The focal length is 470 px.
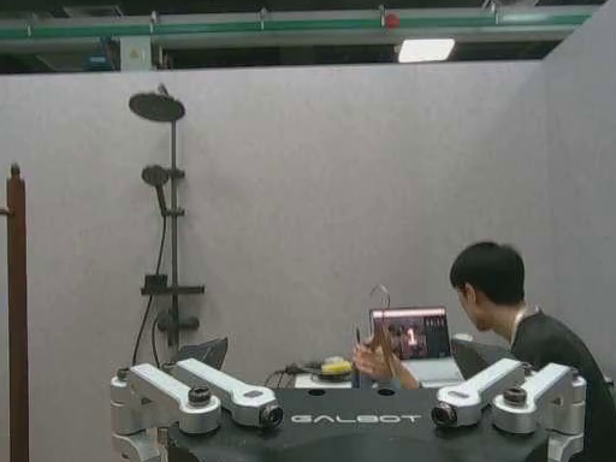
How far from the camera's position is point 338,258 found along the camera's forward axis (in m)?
2.244

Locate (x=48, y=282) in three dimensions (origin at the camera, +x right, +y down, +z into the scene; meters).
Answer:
(-1.234, 0.244, 2.260)

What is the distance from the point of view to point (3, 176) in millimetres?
2269

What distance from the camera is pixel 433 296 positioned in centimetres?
222.3

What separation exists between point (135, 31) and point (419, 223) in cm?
315.6

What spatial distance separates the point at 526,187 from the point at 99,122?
2093 mm

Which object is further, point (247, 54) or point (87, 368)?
point (247, 54)

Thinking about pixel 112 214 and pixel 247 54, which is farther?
pixel 247 54

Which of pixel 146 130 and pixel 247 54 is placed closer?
pixel 146 130

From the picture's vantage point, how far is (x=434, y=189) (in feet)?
7.418

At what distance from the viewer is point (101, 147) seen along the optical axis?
2.307 meters

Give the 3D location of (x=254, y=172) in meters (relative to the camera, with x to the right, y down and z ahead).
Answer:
(-0.255, -0.280, 2.283)

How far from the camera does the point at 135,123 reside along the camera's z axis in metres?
2.312

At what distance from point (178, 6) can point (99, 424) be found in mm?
3925

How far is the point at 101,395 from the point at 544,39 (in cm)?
425.5

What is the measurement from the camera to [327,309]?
87.68 inches

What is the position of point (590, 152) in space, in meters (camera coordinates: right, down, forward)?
(1.162, -0.325, 1.914)

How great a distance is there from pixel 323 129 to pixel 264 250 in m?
0.651

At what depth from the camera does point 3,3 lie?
14.371 ft

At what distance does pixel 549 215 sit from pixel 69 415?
2.467 meters

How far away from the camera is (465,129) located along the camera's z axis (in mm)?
2280
